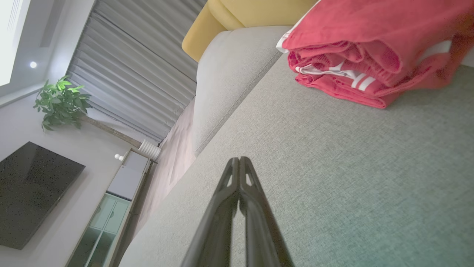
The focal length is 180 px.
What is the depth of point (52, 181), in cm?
205.6
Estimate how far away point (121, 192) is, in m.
2.293
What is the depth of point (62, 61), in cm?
284.6
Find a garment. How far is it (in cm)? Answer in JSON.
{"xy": [370, 48], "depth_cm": 11.6}
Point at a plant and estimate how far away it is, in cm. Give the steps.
Location: (61, 104)
Endpoints: (49, 130), (72, 83)
Size in pixels = √((72 - 49)² + (130 - 83)²) = 52 px
True size ≈ 81.0 cm
Distance from the camera = focal length × true size / size in pixels = 180 × 81.0 / 52 = 280.4 cm
